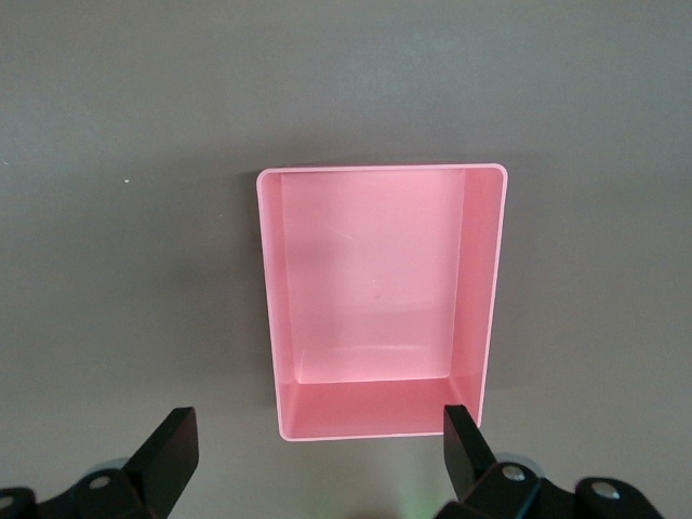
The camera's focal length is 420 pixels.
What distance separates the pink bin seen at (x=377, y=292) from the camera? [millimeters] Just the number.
544
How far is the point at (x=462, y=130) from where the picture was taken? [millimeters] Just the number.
477
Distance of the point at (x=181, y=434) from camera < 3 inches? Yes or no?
No.
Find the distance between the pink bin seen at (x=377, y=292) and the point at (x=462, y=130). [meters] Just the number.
0.222
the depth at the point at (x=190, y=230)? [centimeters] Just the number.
50.5
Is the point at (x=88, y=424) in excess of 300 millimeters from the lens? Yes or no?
Yes.
